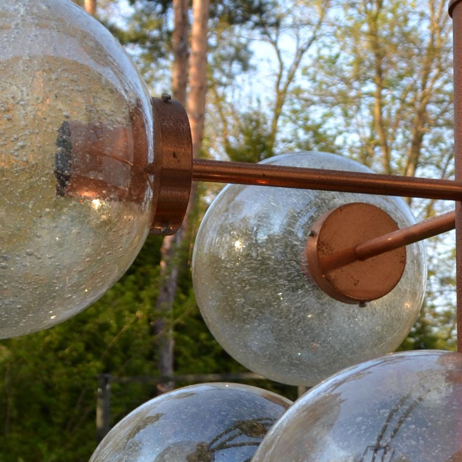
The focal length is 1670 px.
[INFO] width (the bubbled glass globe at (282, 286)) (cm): 16.6
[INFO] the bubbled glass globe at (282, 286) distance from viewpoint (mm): 1191
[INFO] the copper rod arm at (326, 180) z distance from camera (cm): 97.1
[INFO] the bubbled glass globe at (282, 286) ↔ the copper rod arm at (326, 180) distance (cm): 23.4
